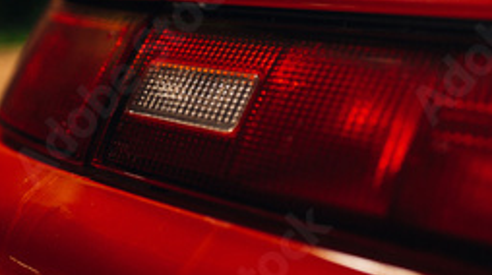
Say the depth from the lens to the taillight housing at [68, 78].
951 mm.
